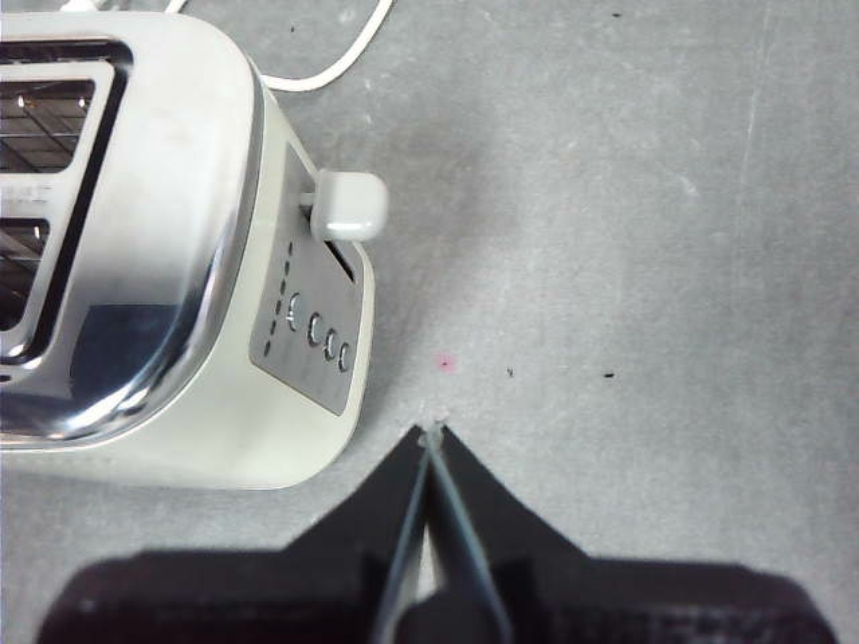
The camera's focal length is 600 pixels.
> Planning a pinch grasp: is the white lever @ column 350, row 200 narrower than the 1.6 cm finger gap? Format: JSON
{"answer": false}
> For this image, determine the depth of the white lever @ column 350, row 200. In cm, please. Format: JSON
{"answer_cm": 23.0}
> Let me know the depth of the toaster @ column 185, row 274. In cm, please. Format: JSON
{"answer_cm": 17.7}
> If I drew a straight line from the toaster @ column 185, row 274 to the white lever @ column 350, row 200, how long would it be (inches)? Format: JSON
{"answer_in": 2.9}
